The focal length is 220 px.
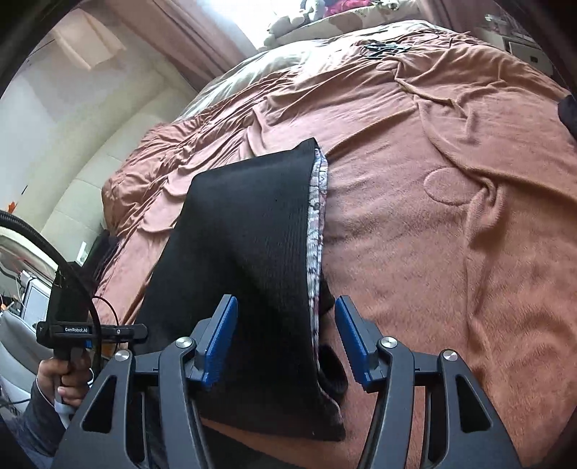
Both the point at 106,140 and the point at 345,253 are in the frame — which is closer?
the point at 345,253

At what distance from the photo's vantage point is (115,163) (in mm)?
1005

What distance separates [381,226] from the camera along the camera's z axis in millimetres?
190

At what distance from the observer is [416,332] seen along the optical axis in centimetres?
12.9

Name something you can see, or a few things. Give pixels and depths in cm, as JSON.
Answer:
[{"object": "bedspread", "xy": [451, 235], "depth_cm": 14.8}]

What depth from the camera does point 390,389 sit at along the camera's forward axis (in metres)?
0.053

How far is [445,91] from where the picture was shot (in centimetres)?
23.7

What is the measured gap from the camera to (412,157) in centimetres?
21.0

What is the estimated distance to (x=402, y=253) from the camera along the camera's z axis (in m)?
0.166

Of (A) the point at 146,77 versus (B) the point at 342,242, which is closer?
(B) the point at 342,242

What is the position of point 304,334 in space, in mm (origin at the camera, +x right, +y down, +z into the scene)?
(11, 49, 119)

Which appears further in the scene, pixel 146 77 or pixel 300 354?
pixel 146 77

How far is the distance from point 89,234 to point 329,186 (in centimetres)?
113.6

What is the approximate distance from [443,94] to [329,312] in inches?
14.55

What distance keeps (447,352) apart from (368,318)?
90 millimetres

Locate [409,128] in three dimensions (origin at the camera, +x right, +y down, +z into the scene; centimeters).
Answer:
(16.2, -15.2, 23.8)

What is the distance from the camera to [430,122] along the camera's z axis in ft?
0.725

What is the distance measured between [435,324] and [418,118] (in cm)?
26.8
